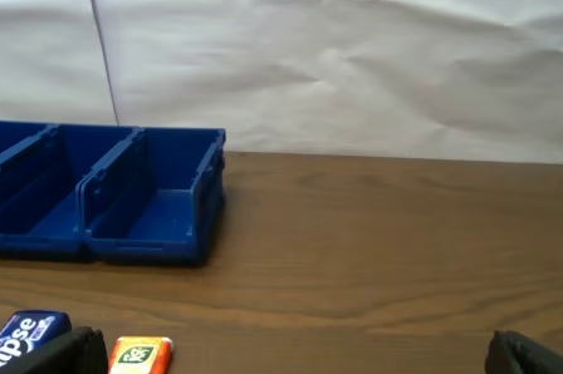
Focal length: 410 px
<question>How far the fingers are from the blue pack at (33, 326)?</question>
<answer>26.3 centimeters</answer>
